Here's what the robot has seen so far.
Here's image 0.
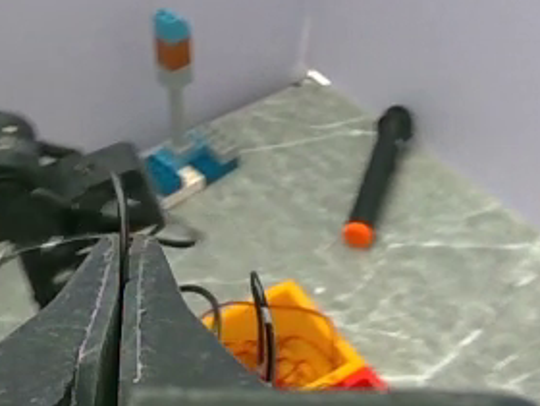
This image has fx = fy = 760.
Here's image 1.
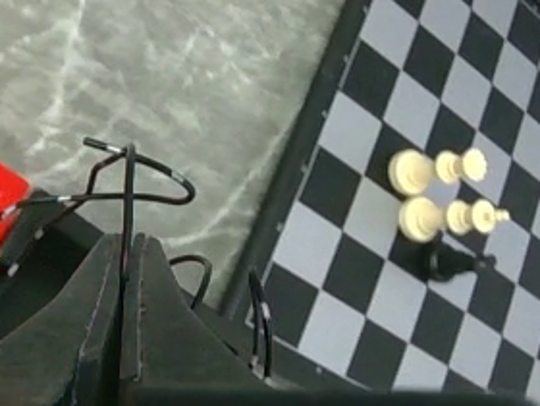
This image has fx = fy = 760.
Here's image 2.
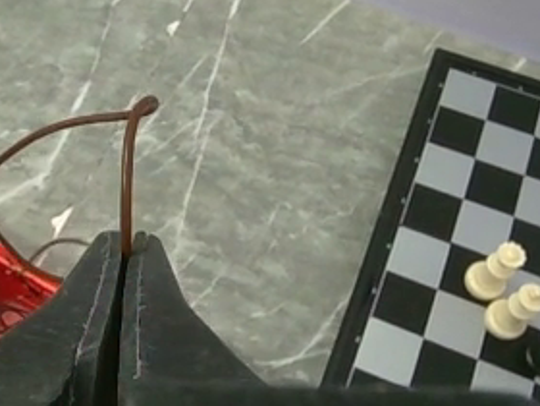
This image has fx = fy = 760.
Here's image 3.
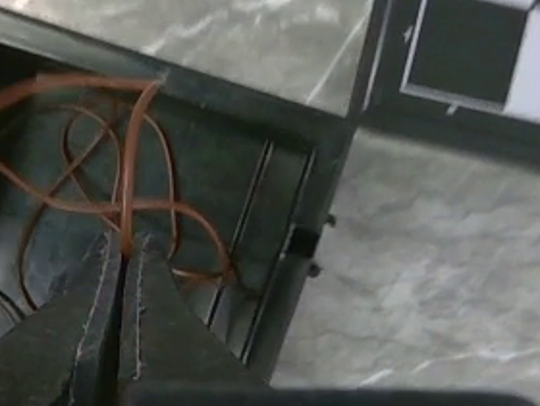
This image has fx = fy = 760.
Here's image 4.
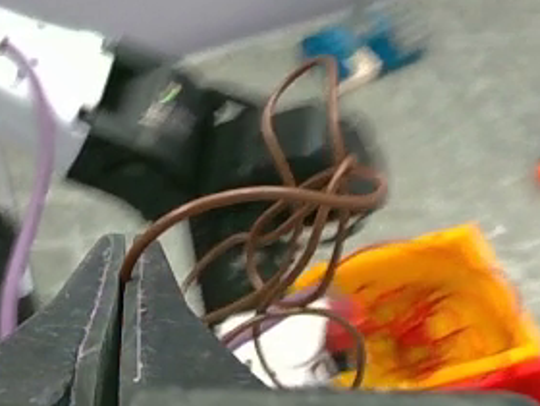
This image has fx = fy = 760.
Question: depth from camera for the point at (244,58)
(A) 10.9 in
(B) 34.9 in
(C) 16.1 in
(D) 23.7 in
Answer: B

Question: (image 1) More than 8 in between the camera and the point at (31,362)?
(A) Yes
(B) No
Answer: B

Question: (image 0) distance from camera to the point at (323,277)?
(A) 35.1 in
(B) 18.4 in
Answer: A

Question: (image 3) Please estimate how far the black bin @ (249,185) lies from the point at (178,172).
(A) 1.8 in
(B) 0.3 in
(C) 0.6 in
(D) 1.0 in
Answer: D

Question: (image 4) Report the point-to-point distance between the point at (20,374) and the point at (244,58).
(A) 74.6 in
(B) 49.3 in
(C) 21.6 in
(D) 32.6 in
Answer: D

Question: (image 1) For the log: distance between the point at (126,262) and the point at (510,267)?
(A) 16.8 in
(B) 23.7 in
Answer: A

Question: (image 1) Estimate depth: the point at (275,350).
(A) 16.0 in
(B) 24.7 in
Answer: A

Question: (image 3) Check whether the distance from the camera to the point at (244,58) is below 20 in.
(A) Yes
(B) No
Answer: A

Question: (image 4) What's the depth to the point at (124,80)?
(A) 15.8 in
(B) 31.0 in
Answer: A

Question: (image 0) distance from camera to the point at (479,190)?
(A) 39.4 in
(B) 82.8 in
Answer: A

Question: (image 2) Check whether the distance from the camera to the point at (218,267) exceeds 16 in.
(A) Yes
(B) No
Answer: A

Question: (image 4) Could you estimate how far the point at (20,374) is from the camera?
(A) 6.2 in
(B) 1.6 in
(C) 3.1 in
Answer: C

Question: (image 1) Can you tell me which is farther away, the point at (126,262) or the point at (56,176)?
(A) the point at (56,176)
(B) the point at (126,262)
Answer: A

